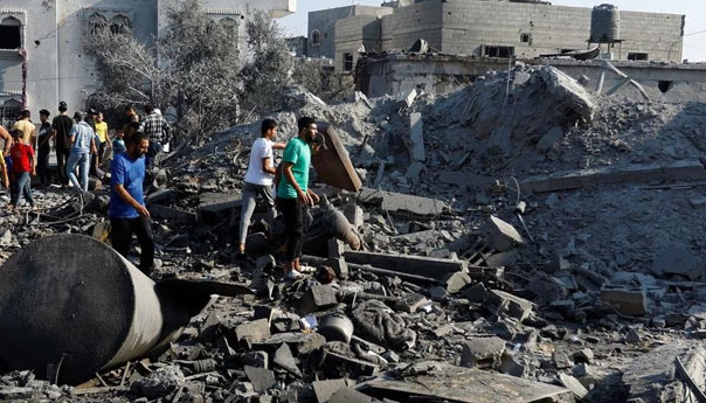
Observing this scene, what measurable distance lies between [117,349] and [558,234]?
6326 mm

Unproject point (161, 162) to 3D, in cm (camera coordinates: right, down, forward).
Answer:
(-351, -71, 1560)

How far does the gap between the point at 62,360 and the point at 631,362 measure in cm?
418

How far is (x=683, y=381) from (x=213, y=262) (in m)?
5.74

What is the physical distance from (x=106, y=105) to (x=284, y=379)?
27498mm

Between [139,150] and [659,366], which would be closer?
[659,366]

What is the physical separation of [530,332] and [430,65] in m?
18.1

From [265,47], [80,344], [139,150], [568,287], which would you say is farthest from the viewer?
[265,47]

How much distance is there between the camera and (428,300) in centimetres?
809

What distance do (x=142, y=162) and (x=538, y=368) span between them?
12.7 ft

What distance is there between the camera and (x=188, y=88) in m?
27.7

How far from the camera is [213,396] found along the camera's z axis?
17.7 ft

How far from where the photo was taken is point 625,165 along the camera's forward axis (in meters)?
11.5

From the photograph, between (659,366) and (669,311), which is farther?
(669,311)

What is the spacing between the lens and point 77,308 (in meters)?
5.66

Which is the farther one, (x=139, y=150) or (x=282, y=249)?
(x=282, y=249)

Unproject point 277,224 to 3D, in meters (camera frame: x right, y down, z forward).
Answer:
(-0.86, 0.27, 9.67)

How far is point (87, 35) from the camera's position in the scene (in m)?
36.2

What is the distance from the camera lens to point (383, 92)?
24221 millimetres

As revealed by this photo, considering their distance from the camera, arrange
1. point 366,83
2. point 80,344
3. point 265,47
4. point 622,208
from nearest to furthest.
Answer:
1. point 80,344
2. point 622,208
3. point 366,83
4. point 265,47

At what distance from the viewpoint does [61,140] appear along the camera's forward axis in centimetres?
1468

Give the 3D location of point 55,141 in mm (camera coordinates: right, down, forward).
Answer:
(-5175, -1038, 14840)

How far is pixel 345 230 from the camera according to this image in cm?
945
